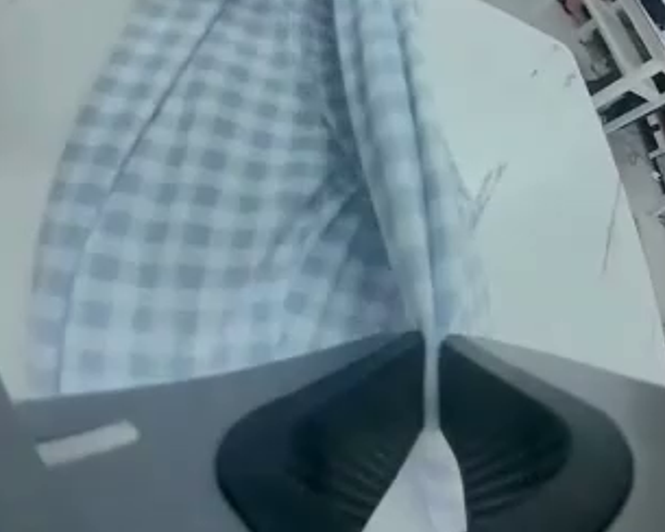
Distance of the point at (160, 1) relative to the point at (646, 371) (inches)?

22.9 inches

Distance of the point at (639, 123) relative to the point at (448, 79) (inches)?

132.9 inches

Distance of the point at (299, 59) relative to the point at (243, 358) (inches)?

7.5 inches

